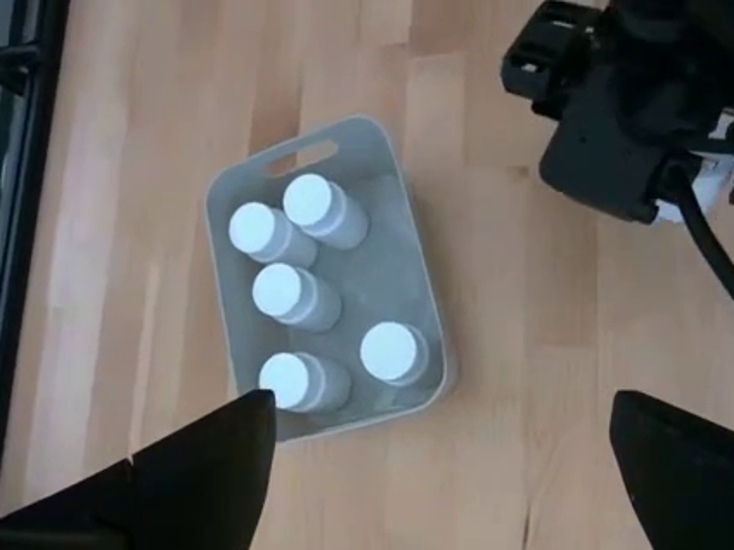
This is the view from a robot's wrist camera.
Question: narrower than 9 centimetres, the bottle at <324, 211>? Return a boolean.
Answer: True

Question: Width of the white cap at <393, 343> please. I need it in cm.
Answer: The white cap at <393, 343> has a width of 4.2 centimetres.

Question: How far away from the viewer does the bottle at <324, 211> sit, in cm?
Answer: From the lens, the bottle at <324, 211> is about 37.4 centimetres away.

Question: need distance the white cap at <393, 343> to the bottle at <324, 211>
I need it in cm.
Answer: The distance separating the white cap at <393, 343> and the bottle at <324, 211> is roughly 10.2 centimetres.

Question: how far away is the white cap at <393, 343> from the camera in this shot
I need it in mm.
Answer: Relative to the camera, the white cap at <393, 343> sits at a depth of 341 millimetres.

